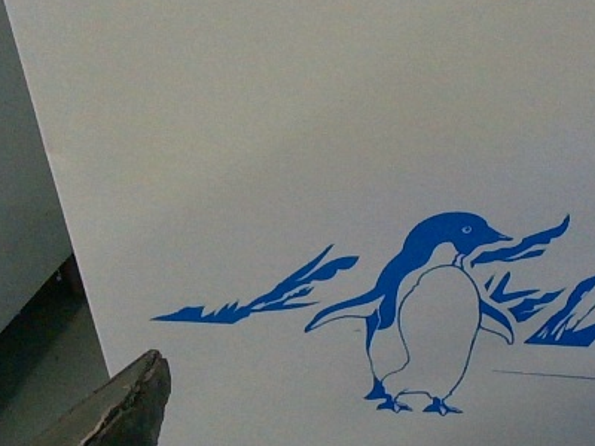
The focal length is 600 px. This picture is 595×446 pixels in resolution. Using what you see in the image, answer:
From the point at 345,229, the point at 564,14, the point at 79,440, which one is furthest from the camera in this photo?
the point at 345,229

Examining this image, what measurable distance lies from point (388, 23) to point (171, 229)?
13.9cm

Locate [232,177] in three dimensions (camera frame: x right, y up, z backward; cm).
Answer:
(-2.8, 2.0, -27.1)

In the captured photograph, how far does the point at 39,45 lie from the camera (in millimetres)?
255

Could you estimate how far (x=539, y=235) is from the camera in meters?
0.262

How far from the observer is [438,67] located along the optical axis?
23.4 cm

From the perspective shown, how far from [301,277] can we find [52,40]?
0.484ft

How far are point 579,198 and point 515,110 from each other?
0.168 feet

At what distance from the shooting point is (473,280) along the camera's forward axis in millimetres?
278

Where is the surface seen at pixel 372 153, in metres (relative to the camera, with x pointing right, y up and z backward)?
(0.032, 0.029, -0.255)

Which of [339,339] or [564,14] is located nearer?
[564,14]

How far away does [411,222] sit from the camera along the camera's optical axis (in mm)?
268

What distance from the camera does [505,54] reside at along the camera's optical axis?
22.8 cm

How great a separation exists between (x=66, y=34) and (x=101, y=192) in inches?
2.81

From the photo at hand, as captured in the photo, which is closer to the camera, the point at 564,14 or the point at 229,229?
the point at 564,14

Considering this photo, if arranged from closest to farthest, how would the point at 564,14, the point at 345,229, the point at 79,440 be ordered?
the point at 79,440
the point at 564,14
the point at 345,229

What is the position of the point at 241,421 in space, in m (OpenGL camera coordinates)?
(-0.033, -0.117, -0.349)

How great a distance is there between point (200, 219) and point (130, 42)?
83mm

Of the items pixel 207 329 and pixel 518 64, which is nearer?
pixel 518 64

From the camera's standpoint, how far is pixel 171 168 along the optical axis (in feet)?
0.901

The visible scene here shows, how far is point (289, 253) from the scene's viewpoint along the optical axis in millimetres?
286

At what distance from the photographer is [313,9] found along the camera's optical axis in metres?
0.231

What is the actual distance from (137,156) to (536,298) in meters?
0.198
